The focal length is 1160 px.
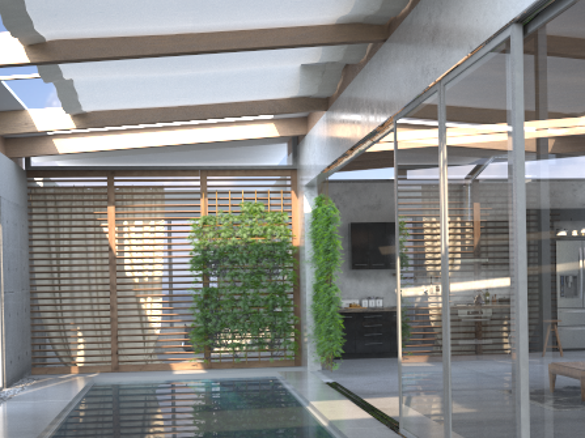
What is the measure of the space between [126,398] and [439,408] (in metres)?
6.76

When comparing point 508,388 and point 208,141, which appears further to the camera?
point 208,141

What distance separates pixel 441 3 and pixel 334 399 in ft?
19.6

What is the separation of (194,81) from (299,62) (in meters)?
1.70

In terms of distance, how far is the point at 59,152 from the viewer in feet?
54.3

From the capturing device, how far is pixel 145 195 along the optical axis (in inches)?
731

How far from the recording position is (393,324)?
19.3 meters

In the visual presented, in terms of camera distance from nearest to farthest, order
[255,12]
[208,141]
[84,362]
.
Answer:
1. [255,12]
2. [208,141]
3. [84,362]

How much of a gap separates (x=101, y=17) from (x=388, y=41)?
253 cm

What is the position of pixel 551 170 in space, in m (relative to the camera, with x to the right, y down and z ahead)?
(1.35, -0.25, 6.00)

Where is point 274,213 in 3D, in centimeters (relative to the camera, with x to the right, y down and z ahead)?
(-28, -7, 1809)

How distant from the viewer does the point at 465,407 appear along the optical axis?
24.8 feet

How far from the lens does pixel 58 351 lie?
1784 cm

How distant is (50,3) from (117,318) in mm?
9708

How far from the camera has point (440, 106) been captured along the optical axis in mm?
8193

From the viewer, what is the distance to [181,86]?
1299cm

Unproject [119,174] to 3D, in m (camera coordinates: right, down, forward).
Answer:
(-2.62, -0.66, 18.00)

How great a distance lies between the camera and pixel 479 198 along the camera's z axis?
23.4 ft

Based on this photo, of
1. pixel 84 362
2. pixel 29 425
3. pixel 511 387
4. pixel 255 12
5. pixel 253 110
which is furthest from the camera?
pixel 84 362

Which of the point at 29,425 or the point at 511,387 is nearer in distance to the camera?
the point at 511,387

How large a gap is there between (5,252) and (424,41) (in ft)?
28.0

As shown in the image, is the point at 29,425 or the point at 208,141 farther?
the point at 208,141

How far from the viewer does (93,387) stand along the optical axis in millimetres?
15860
